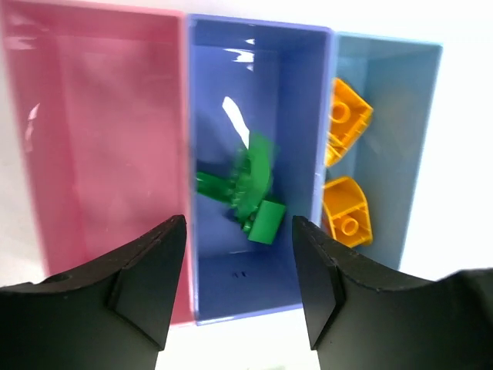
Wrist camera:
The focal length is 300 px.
Input: Suppose the light blue bin at <400, 116> and a cup placed at the exact middle of the image trade positions. Which way does the light blue bin at <400, 116> travel, right or left?
Output: left
Input: Starting from the centre of the picture, which direction leads away from the pink bin at <101, 147>, left or right?
Output: right
